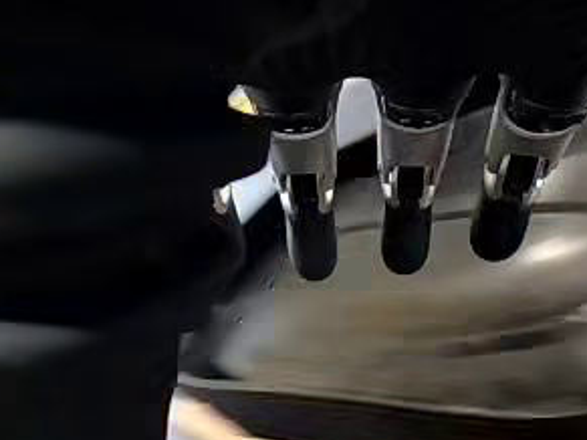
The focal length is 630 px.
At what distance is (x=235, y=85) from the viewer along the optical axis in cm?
6.3

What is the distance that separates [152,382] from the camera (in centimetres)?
6.7

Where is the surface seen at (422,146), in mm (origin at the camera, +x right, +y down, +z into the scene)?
(26, -15, 133)

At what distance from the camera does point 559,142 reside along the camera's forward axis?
0.12m

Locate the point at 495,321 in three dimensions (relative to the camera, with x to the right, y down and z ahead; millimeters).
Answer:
(67, 33, 203)

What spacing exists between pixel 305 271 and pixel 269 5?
0.11 m

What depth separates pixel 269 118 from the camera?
127 millimetres

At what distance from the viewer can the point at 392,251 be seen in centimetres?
16.3

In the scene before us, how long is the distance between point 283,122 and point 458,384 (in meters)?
0.11

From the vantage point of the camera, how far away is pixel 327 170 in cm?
14.6

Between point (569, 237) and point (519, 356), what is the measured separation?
0.151 ft

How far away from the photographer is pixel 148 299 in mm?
61

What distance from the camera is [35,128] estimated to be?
2.02 inches

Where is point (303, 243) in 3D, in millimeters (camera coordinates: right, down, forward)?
(3, 6, 163)

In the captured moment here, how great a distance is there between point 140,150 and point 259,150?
0.048 ft

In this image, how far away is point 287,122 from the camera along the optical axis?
0.13 m
